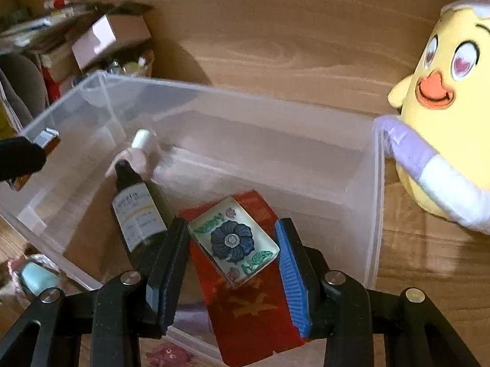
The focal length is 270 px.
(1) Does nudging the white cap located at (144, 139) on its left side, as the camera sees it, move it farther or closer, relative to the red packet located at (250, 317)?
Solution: Closer.
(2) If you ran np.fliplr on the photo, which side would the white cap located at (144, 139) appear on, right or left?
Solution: Right.
